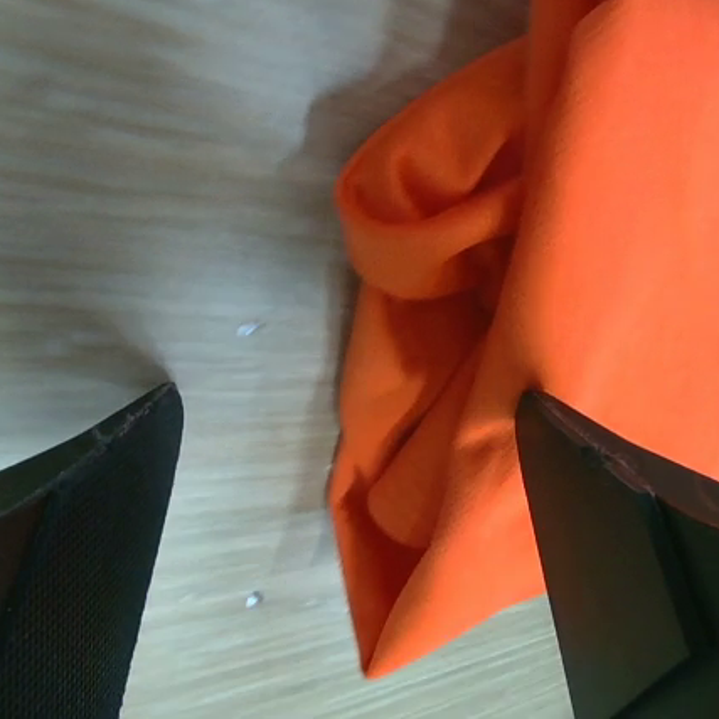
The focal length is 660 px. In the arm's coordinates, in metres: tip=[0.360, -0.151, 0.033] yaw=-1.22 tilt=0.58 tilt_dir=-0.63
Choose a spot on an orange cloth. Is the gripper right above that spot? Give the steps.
Orange cloth: pixel (639, 218)
Going straight down, the gripper lands at: (313, 351)
Error right in the picture ≈ 0.060 m
Error up in the picture ≈ 0.039 m
Picture right, in the arm's axes = (cos(yaw), sin(yaw)) = (cos(-1.22), sin(-1.22)) = (0.344, -0.939)
Picture up, in the arm's axes = (-sin(yaw), cos(yaw)) = (0.939, 0.344)
Move = error right × picture right + error up × picture up = 0.060 × (0.344, -0.939) + 0.039 × (0.939, 0.344) = (0.057, -0.043) m
New position = tip + move = (0.360, -0.151) + (0.057, -0.043) = (0.417, -0.194) m
Distance to move = √(0.057² + (-0.043)²) = 0.071 m
Lined up (within 0.02 m)? 0.071 ≥ 0.02, so no
